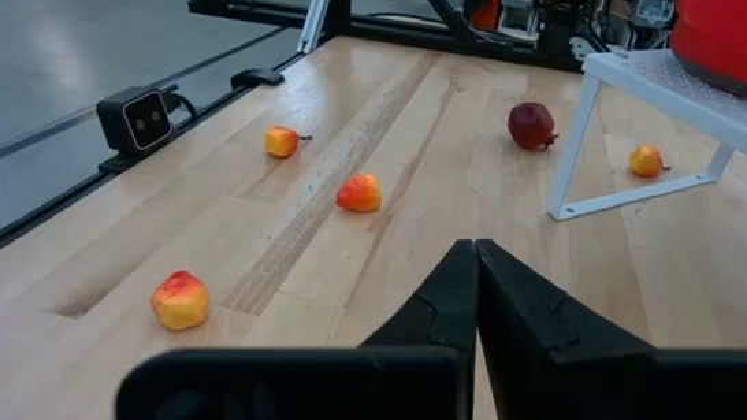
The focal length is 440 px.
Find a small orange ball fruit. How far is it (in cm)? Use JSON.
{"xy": [178, 301], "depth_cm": 23.9}
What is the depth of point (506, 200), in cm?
38.7
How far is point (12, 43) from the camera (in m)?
2.723
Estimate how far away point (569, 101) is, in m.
0.593
